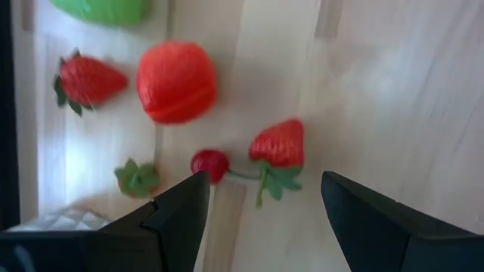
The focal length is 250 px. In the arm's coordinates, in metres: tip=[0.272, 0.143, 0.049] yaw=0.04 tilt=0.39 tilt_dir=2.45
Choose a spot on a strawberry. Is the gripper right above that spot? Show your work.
Strawberry: pixel (280, 143)
Going straight down, the gripper lands at: (274, 171)
Gap right in the image ≈ 0.003 m
Gap up in the image ≈ 0.015 m
Image right, in the arm's axes = (cos(yaw), sin(yaw)) = (cos(0.04), sin(0.04)) = (0.999, 0.040)
Image up, in the arm's axes = (-sin(yaw), cos(yaw)) = (-0.040, 0.999)
Move = gap right * image right + gap up * image up = 0.003 * (0.999, 0.040) + 0.015 * (-0.040, 0.999) = (0.002, 0.015) m
Goal = tip + move = (0.272, 0.143) + (0.002, 0.015) = (0.274, 0.158) m
Distance to move = sqrt(0.002^2 + 0.015^2) = 0.015 m
Lined up (within 0.02 m)? 0.015 < 0.02, so yes
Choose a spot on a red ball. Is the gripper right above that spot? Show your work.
Red ball: pixel (175, 81)
Going straight down, the gripper lands at: (274, 171)
Gap right in the image ≈ -0.048 m
Gap up in the image ≈ 0.046 m
Image right, in the arm's axes = (cos(yaw), sin(yaw)) = (cos(0.04), sin(0.04)) = (0.999, 0.040)
Image up, in the arm's axes = (-sin(yaw), cos(yaw)) = (-0.040, 0.999)
Move = gap right * image right + gap up * image up = -0.048 * (0.999, 0.040) + 0.046 * (-0.040, 0.999) = (-0.050, 0.044) m
Goal = tip + move = (0.272, 0.143) + (-0.050, 0.044) = (0.222, 0.187) m
Distance to move = sqrt((-0.050)^2 + 0.044^2) = 0.067 m
Lined up (within 0.02 m)? 0.067 >= 0.02, so no
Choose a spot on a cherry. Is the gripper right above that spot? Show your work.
Cherry: pixel (209, 164)
Going straight down, the gripper lands at: (274, 171)
Gap right in the image ≈ -0.041 m
Gap up in the image ≈ 0.000 m
Image right, in the arm's axes = (cos(yaw), sin(yaw)) = (cos(0.04), sin(0.04)) = (0.999, 0.040)
Image up, in the arm's axes = (-sin(yaw), cos(yaw)) = (-0.040, 0.999)
Move = gap right * image right + gap up * image up = -0.041 * (0.999, 0.040) + 0.000 * (-0.040, 0.999) = (-0.041, -0.002) m
Goal = tip + move = (0.272, 0.143) + (-0.041, -0.002) = (0.231, 0.141) m
Distance to move = sqrt((-0.041)^2 + (-0.002)^2) = 0.041 m
Lined up (within 0.02 m)? 0.041 >= 0.02, so no
